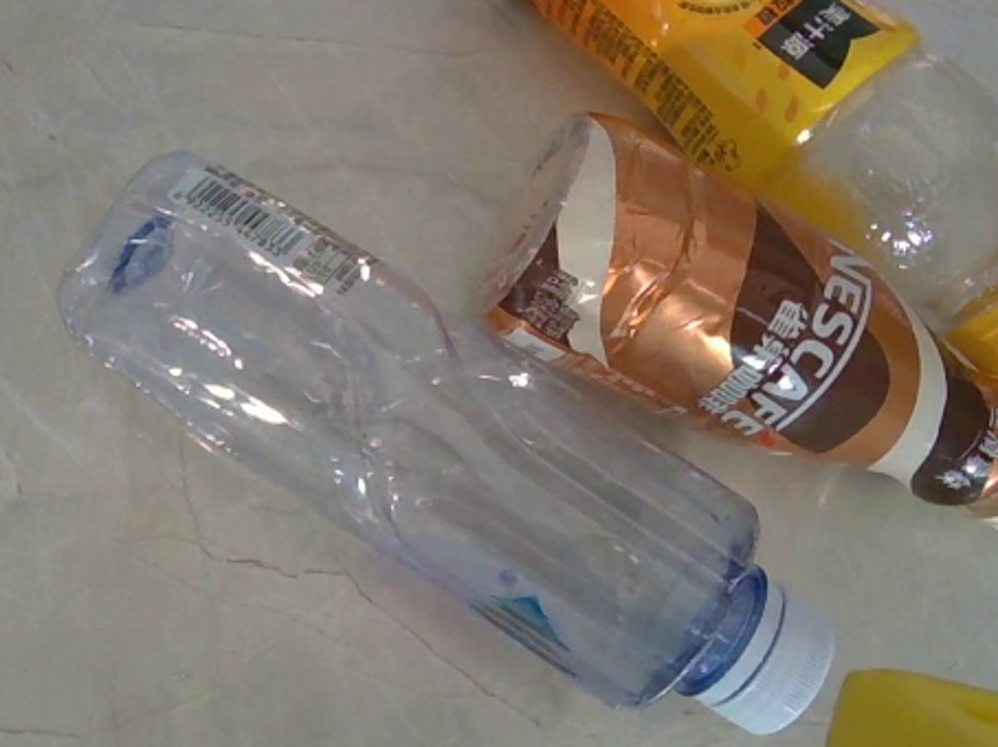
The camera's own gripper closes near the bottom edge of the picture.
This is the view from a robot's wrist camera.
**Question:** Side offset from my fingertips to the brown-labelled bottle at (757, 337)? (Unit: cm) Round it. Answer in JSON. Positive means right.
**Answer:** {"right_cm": 8}

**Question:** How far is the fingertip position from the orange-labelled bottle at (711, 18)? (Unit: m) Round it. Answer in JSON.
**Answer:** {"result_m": 0.20}

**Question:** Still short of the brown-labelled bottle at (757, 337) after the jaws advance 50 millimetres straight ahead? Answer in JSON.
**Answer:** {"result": true}

